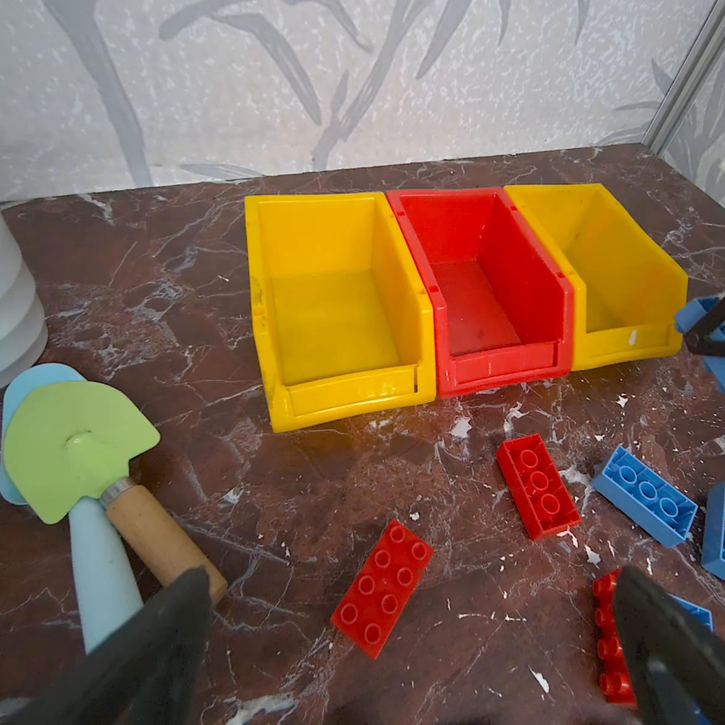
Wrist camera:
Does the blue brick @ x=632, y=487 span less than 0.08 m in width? Yes.
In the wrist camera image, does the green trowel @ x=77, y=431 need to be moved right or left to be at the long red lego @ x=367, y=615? right
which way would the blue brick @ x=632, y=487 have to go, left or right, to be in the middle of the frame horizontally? left
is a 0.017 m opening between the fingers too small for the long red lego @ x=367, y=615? Yes.
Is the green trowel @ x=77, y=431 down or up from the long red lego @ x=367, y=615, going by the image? up
